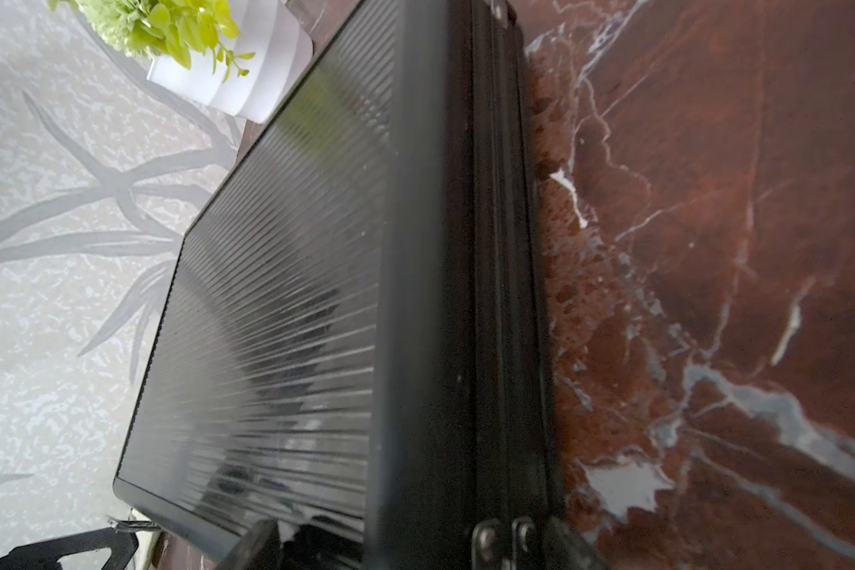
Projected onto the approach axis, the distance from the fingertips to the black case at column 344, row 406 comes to 2 cm.
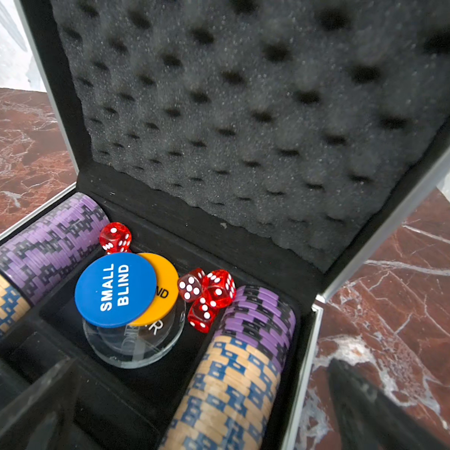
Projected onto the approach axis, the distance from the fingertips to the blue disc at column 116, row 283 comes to 6 cm.
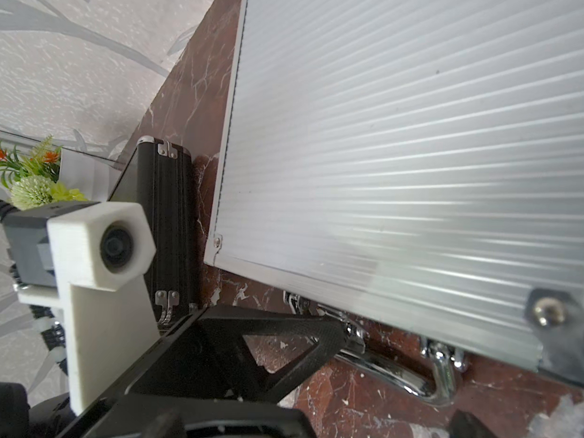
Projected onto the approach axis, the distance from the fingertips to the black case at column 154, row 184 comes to 28 cm.
